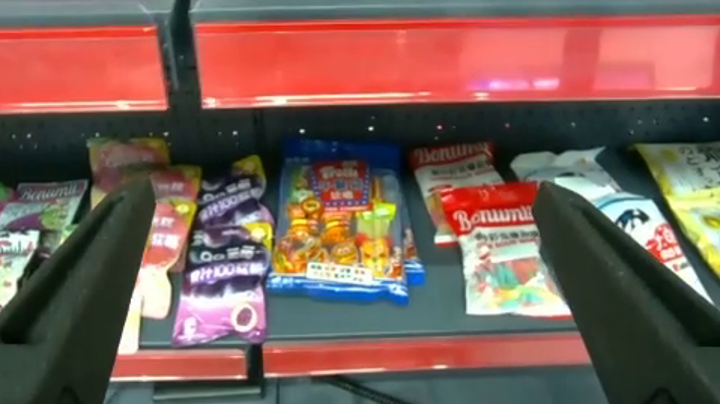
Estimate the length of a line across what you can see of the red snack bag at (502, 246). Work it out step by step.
Real span ≈ 15.4 cm
Edges: (488, 185), (518, 312)
Span in pixels = √((518 - 488)² + (312 - 185)²) = 130 px
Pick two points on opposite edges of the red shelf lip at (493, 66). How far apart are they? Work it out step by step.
Real span ≈ 3.6 cm
Edges: (492, 19), (494, 100)
Span in pixels = √((494 - 492)² + (100 - 19)²) = 81 px
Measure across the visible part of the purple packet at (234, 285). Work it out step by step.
Real span ≈ 9.0 cm
Edges: (184, 282), (262, 287)
Span in pixels = √((262 - 184)² + (287 - 282)²) = 78 px
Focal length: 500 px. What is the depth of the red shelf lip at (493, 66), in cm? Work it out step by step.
Depth = focal length · real span / span in pixels = 500 · 3.6 / 81 = 22.2 cm
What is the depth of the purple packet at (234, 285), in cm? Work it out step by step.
Depth = focal length · real span / span in pixels = 500 · 9.0 / 78 = 57.7 cm
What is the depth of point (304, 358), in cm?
51.6
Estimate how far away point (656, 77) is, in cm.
23.0
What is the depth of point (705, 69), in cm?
23.0
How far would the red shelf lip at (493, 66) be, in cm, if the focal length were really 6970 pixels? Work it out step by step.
Depth = focal length · real span / span in pixels = 6970 · 3.6 / 81 = 309.8 cm
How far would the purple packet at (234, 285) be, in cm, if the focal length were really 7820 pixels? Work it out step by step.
Depth = focal length · real span / span in pixels = 7820 · 9.0 / 78 = 902.3 cm
